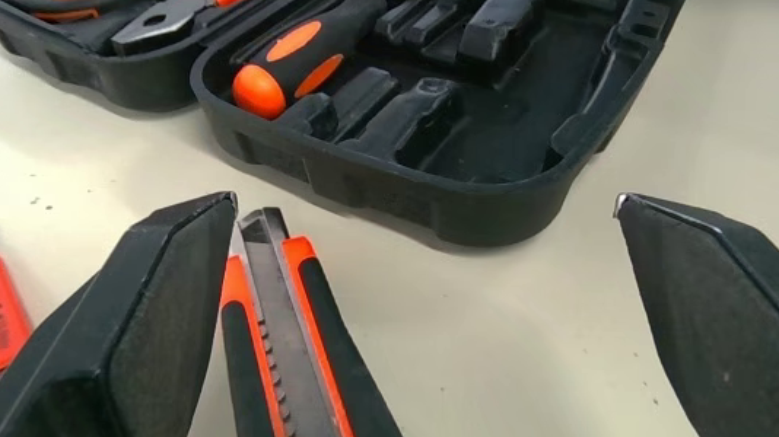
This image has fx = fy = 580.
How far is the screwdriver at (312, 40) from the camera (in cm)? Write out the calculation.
Physical size ≈ 2.2 cm
Opposite edges: (301, 24), (334, 70)
Apparent size = √((334 - 301)² + (70 - 24)²) = 57 px
Depth = focal length · physical size / apparent size = 580 · 2.2 / 57 = 22.4 cm
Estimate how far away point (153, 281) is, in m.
0.068
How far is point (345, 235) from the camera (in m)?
0.175
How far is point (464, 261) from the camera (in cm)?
16.5
